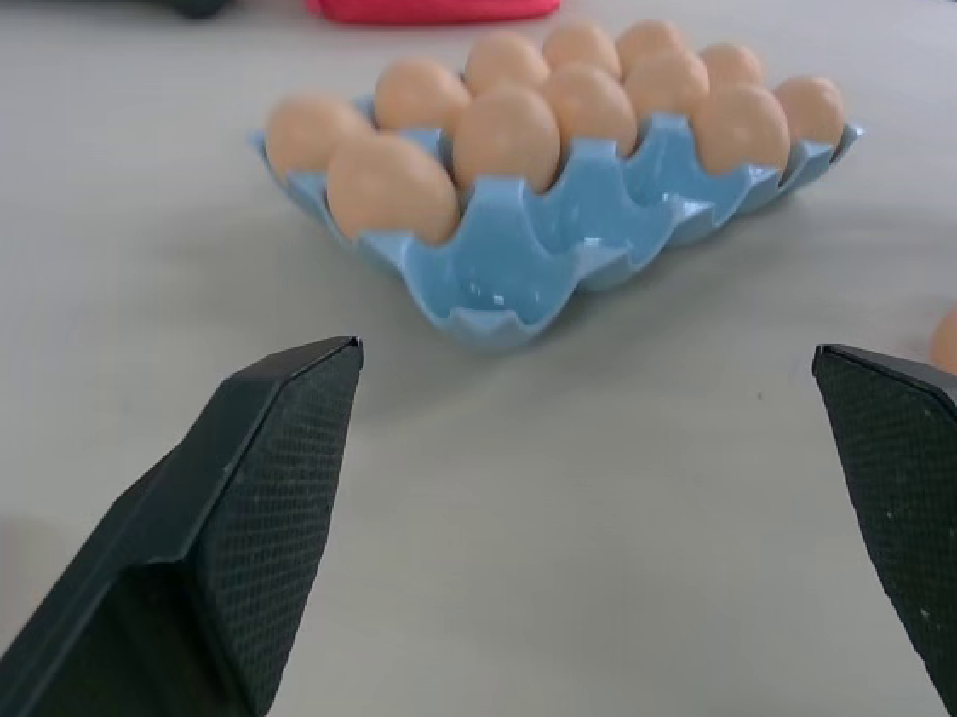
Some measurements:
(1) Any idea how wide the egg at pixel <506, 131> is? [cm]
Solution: I'd put it at 3.5 cm.
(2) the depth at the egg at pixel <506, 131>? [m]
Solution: Close to 0.222 m.
